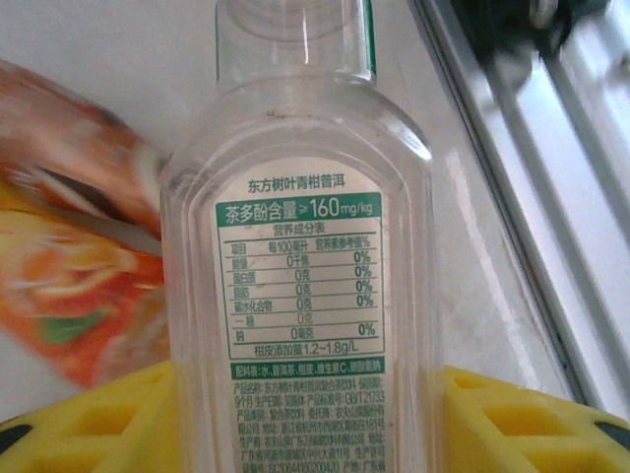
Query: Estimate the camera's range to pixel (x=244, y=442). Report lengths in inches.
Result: approx. 2.6 in
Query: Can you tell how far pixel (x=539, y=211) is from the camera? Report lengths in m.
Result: approx. 0.186 m
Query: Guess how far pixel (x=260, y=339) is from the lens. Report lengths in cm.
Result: approx. 6.6 cm
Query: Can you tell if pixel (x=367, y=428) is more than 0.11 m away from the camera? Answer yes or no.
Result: no
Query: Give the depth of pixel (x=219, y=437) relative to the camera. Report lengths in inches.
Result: approx. 2.7 in
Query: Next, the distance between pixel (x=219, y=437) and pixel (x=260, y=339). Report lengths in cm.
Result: approx. 2.0 cm
